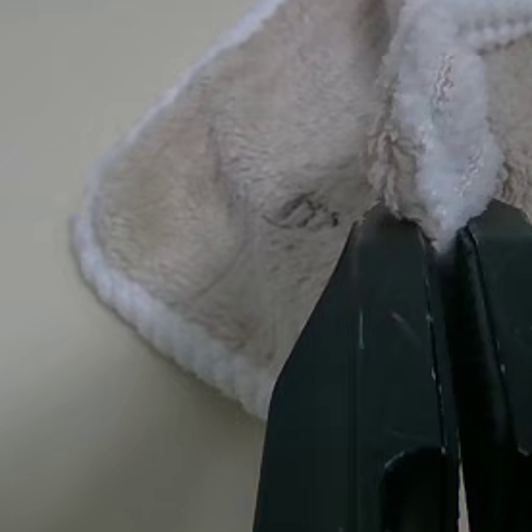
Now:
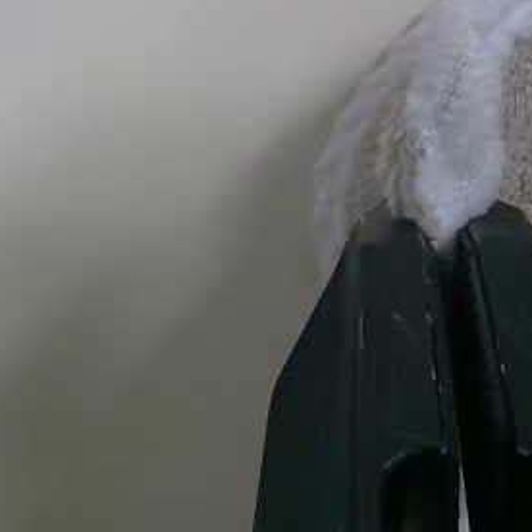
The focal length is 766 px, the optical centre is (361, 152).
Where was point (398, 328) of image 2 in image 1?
on the gripper
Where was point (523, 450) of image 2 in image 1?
on the gripper
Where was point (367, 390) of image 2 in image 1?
on the gripper
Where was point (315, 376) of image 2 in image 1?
on the gripper
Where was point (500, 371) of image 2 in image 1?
on the gripper
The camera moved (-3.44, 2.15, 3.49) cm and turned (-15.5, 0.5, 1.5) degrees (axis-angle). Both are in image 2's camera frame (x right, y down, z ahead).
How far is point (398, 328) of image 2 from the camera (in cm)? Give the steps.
In image 1: it moves with the camera, so can't triangulate
Estimated depth: about 6.7 cm
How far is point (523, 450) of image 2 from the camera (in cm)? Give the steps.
In image 1: it moves with the camera, so can't triangulate
Estimated depth: about 5.9 cm
